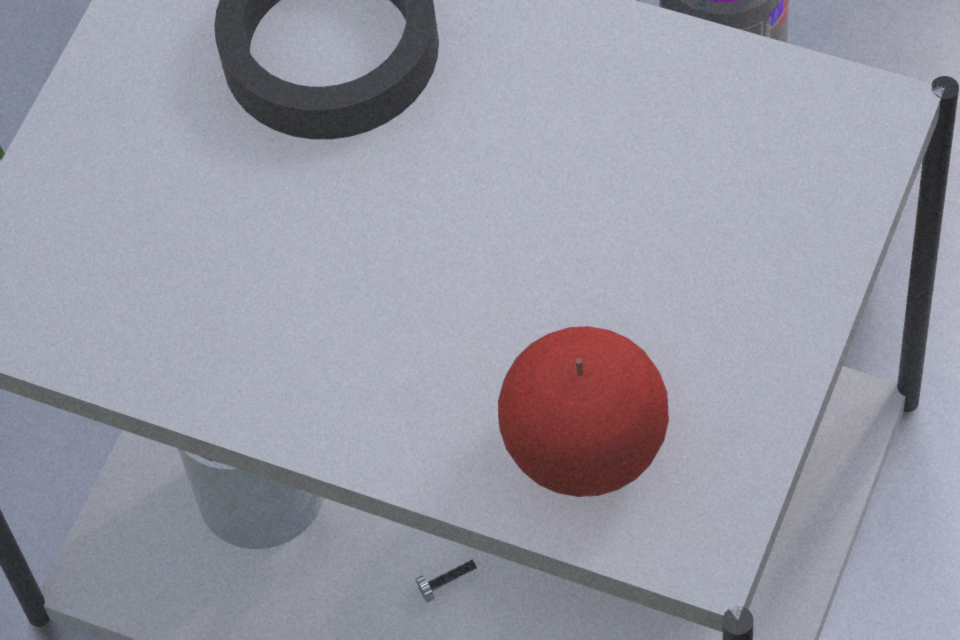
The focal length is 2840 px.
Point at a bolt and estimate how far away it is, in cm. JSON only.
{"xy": [442, 579], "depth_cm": 148.8}
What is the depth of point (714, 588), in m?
1.175
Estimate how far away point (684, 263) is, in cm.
125.4
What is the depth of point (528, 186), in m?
1.280
